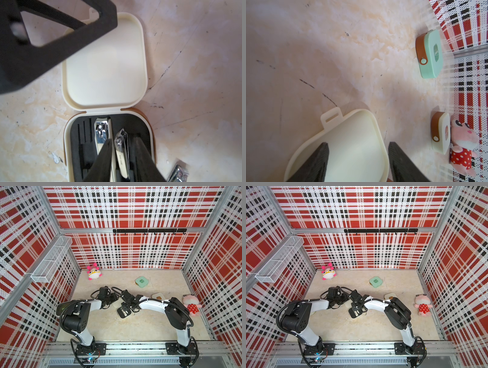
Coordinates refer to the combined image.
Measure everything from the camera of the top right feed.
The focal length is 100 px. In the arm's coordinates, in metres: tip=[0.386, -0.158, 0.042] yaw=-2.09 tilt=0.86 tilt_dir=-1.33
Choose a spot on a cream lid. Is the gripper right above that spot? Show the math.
Cream lid: pixel (350, 126)
Going straight down, the gripper lands at: (343, 139)
Offset right in the picture ~ 0.009 m
Offset up in the picture ~ 0.012 m
Picture right, in the arm's axes = (cos(yaw), sin(yaw)) = (cos(-2.09), sin(-2.09)) = (-0.496, -0.868)
Picture up, in the arm's axes = (-sin(yaw), cos(yaw)) = (0.868, -0.496)
Move = offset right * picture right + offset up * picture up = 0.009 * (-0.496, -0.868) + 0.012 * (0.868, -0.496) = (0.006, -0.014) m
Goal = tip + move = (0.386, -0.158) + (0.006, -0.014) = (0.392, -0.172) m
Distance to move = sqrt(0.006**2 + (-0.014)**2) = 0.015 m
Lined up (within 0.02 m)? 0.015 < 0.02, so yes
